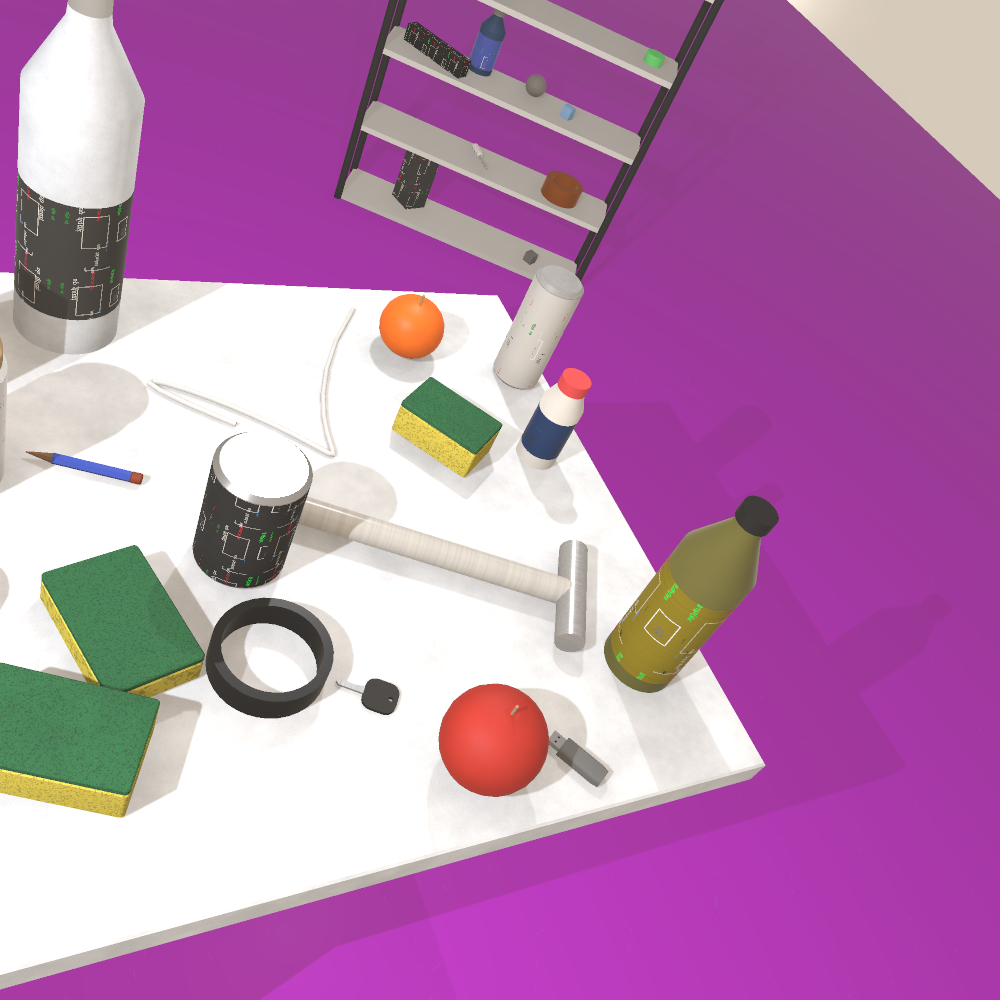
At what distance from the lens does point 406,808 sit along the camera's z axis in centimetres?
72.3

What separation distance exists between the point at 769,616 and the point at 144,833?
6.357ft

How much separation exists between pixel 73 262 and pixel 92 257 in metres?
0.015

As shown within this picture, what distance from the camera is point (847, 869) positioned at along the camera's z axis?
6.454 ft

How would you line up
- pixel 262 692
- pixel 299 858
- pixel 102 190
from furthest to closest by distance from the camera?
pixel 102 190 > pixel 262 692 > pixel 299 858

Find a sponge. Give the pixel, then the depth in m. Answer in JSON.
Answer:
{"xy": [121, 623], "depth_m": 0.706}

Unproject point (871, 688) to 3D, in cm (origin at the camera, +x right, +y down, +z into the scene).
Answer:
(86.8, 44.0, 233.8)

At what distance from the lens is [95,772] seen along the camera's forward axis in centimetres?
62.1

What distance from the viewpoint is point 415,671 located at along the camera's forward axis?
2.638 feet

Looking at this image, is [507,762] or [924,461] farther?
[924,461]

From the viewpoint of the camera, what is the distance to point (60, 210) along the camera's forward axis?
0.790 meters

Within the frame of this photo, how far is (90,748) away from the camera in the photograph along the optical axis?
24.78 inches

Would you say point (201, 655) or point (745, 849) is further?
point (745, 849)

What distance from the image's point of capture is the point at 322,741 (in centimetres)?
73.4

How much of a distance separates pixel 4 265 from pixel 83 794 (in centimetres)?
195.1

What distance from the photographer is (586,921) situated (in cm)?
169.8

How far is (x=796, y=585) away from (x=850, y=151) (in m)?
3.101

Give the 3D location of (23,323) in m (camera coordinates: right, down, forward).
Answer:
(-0.419, -0.155, 0.879)
